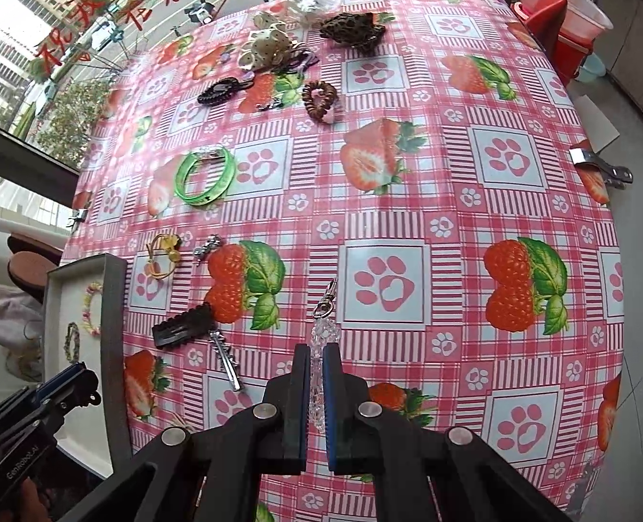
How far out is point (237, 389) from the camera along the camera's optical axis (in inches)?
9.55

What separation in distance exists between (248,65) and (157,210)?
24.0cm

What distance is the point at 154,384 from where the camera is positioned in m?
0.271

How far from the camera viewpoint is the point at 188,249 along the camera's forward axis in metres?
0.298

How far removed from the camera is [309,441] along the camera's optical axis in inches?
8.58

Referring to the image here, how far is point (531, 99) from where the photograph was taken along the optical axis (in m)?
0.241

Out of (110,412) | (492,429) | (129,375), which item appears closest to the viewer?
(492,429)

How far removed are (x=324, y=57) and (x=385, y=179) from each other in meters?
0.216

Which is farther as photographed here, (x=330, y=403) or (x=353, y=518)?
(x=353, y=518)

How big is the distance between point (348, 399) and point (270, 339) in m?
0.180

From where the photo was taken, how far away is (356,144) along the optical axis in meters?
0.277

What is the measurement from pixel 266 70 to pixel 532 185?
0.359 meters

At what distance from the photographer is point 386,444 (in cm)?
6.0

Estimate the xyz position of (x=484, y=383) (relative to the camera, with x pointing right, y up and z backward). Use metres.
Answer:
(0.132, -0.096, -0.196)

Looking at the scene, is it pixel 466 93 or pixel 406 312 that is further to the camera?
pixel 466 93

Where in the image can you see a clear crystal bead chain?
(321,359)

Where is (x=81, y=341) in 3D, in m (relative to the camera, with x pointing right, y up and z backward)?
(-0.351, -0.112, -0.313)

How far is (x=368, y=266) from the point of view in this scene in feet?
0.795
